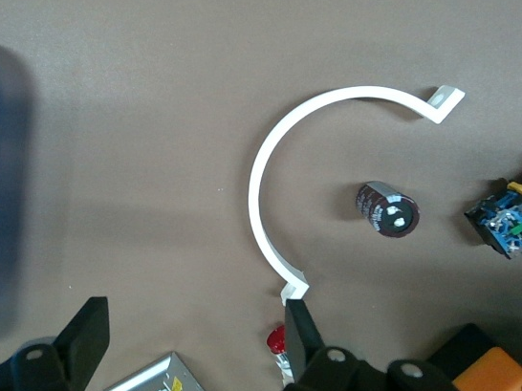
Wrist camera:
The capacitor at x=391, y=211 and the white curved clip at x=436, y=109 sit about 75 mm from each other.
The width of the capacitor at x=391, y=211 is 28 mm.
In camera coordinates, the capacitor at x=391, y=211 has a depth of 242 mm.
